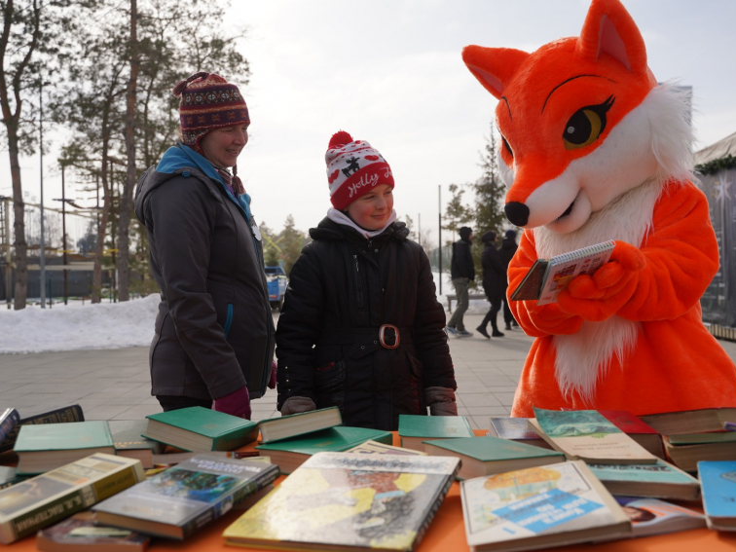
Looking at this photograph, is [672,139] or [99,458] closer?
[99,458]

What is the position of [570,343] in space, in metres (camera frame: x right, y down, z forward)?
(0.71, 0.23, 1.98)

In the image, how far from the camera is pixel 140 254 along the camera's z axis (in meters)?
23.0

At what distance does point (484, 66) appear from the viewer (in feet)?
7.33

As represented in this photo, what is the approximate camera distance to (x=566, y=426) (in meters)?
1.36

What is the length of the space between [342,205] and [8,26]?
15413 mm

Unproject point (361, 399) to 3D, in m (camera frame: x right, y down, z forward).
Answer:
(-0.02, 0.48, 2.20)

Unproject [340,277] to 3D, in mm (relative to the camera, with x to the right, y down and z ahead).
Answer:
(-111, 8, 2297)

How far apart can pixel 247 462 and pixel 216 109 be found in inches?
62.9

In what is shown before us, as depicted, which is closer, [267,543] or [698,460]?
[267,543]

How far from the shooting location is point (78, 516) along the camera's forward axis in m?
1.03

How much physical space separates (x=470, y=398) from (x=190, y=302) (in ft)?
13.7

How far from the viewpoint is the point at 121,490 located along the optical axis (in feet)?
3.64

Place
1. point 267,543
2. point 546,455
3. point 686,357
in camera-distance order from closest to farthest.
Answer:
point 267,543
point 546,455
point 686,357

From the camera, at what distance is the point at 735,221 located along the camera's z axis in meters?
8.71

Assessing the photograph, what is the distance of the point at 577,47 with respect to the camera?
6.49 ft

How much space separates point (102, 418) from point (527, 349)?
606 centimetres

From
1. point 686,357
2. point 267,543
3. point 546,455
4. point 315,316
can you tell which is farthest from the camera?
point 315,316

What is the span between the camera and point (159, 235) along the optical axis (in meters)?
2.10

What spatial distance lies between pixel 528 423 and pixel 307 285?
3.50 ft

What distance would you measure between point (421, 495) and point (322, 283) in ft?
4.49

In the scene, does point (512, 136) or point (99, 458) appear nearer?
point (99, 458)

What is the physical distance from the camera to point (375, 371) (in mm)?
2205
